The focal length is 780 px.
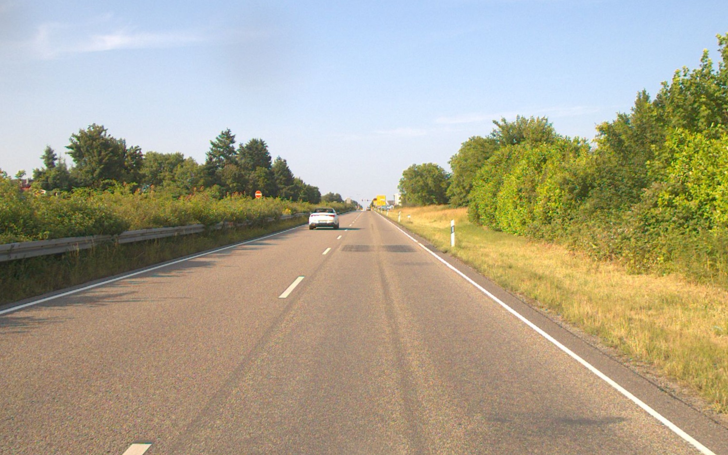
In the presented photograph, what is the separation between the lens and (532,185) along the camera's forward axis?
34737mm

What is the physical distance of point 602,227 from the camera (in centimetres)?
2408

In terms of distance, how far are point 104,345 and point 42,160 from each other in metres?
63.8

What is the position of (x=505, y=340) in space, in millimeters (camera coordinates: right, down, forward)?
(1661, 1269, 9090)

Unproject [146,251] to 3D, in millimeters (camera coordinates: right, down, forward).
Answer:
(-5893, 605, 21255)

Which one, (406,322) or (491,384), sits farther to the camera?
(406,322)

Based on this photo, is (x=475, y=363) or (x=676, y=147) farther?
(x=676, y=147)

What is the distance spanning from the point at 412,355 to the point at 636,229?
50.7ft

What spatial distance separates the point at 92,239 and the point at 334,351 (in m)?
11.0

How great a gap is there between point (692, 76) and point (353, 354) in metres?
15.8

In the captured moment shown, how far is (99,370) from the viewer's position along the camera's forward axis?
24.0 feet

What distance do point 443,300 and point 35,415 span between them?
26.8 feet

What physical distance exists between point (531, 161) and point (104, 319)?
2784 cm

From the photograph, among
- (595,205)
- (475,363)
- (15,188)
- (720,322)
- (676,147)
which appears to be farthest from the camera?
(595,205)

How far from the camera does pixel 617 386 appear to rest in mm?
6709

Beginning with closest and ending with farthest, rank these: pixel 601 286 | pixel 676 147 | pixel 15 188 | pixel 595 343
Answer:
pixel 595 343 → pixel 601 286 → pixel 15 188 → pixel 676 147

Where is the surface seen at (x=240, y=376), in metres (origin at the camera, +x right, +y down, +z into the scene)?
(-1.11, 1.28, 7.08)

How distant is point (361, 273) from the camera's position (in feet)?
59.2

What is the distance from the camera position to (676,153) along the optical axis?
856 inches

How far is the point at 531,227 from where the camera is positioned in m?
32.4

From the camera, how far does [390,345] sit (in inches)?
342

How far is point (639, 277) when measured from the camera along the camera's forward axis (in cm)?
1839

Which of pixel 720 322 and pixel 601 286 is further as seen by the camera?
pixel 601 286
